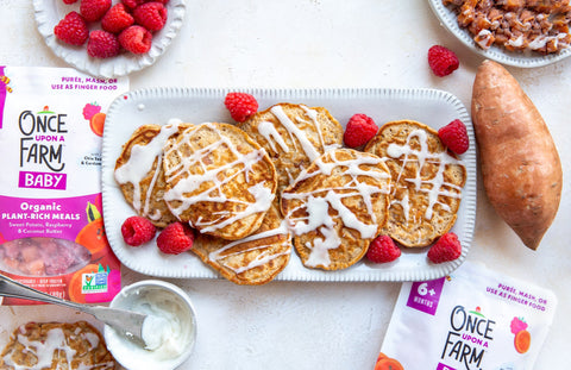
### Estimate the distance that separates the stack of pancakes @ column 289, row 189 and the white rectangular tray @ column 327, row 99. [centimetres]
A string stretched from the stack of pancakes @ column 289, row 189 to the white rectangular tray @ column 327, row 99 would measure 6.9 centimetres.

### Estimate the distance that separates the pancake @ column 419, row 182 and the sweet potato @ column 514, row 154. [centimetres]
A string stretched from the pancake @ column 419, row 182 to the sweet potato @ column 514, row 154 would measure 6.6 centimetres.

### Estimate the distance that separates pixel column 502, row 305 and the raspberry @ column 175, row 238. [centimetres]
A string stretched from pixel column 502, row 305 to the raspberry @ column 175, row 238 would measure 23.8 centimetres.

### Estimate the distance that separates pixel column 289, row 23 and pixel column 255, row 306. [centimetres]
A string stretched from pixel column 289, row 23 to pixel column 255, row 306 would measure 20.9 centimetres.

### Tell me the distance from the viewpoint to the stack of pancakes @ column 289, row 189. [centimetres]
The camera is separated from the stack of pancakes @ column 289, row 189 by 43.7 centimetres.

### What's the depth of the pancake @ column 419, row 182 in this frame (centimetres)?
The camera is separated from the pancake @ column 419, row 182 by 44.3 centimetres.

